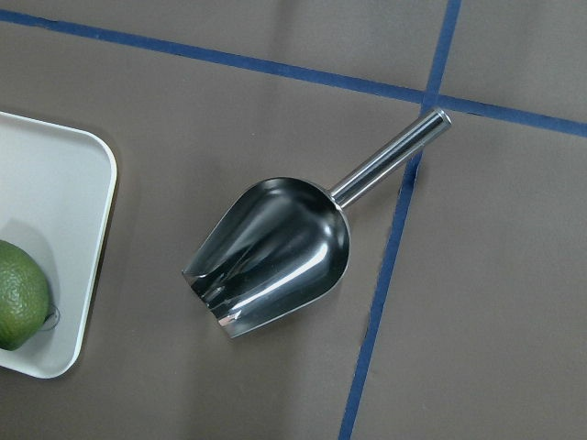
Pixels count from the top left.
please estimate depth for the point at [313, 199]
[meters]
0.311

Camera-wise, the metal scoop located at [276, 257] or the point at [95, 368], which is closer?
metal scoop located at [276, 257]

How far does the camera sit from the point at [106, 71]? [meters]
0.371

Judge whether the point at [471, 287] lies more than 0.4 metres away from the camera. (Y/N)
N

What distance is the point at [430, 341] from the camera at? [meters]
0.346

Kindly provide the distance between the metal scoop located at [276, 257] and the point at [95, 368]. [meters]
0.205

